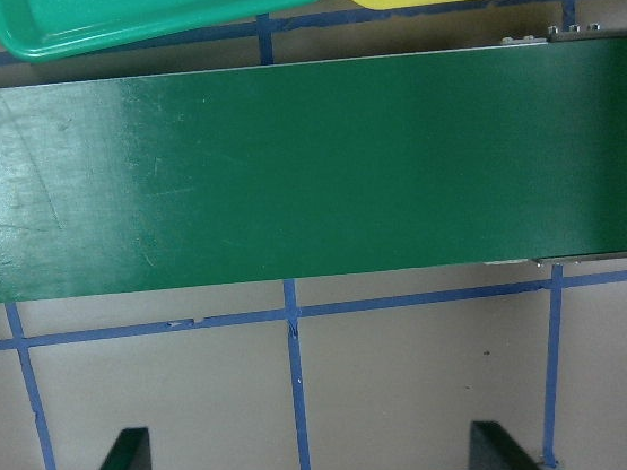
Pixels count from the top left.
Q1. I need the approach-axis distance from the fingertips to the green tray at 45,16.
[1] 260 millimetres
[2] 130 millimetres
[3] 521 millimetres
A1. 1

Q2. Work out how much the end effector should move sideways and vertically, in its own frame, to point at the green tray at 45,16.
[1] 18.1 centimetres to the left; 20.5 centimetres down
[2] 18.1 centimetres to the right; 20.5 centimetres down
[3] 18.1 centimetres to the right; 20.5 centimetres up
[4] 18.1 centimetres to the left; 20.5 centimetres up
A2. 4

